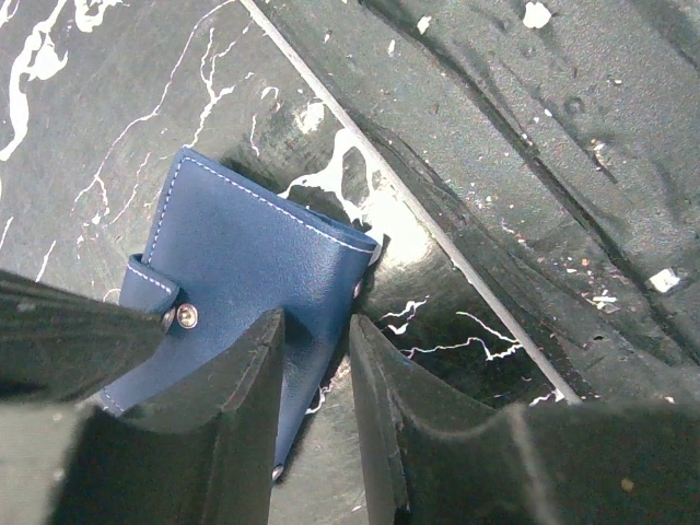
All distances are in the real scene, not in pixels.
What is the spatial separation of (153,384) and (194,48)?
121 millimetres

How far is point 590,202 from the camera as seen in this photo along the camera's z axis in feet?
0.432

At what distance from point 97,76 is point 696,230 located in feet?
0.678

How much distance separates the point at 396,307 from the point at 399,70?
0.076 m

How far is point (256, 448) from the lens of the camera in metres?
0.090

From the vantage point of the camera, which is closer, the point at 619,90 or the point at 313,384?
the point at 619,90

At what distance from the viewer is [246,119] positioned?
0.527 ft

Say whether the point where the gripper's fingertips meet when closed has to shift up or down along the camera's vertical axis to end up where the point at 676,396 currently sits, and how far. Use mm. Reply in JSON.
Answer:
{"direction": "down", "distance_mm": 19}

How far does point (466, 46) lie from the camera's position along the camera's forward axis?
138 mm

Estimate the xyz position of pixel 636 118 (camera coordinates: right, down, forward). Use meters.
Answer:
(0.074, -0.037, 0.126)

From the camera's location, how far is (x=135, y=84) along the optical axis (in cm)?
17.5

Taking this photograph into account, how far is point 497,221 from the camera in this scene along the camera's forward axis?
5.85 inches

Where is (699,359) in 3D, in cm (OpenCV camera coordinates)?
(9.3, 2.6, 13.1)

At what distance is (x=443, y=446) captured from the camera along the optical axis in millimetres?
44

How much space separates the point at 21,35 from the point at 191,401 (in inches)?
7.99

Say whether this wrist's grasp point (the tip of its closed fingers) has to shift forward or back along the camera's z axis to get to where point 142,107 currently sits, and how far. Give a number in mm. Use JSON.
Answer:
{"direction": "forward", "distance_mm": 27}

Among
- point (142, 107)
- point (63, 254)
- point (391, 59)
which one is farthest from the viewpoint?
point (63, 254)

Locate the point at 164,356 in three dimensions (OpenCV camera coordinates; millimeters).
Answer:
(-66, 33, 163)

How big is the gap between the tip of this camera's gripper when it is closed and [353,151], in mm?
55

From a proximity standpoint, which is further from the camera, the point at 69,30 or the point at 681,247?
the point at 69,30

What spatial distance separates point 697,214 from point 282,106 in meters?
0.121

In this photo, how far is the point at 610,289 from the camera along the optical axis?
0.455ft

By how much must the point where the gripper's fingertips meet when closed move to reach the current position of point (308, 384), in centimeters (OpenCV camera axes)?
(-0.2, 2.1, 0.5)

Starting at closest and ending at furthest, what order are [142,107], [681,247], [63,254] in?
[681,247], [142,107], [63,254]

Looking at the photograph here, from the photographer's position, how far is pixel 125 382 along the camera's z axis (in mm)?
170

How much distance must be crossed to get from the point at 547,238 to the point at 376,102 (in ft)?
0.227
